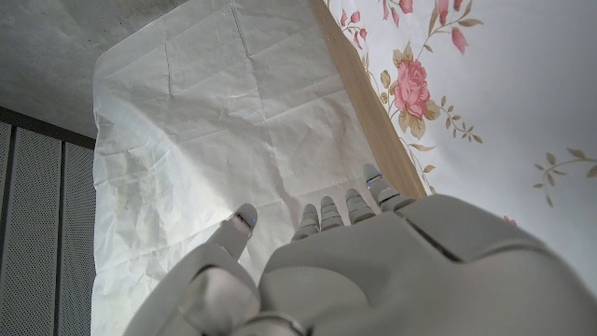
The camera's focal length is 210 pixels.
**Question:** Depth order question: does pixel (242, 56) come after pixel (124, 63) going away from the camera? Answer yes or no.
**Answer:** No.

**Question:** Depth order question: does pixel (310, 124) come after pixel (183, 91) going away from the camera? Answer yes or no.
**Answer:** No.

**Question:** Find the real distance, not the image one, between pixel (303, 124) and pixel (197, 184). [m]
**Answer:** 0.318 meters.

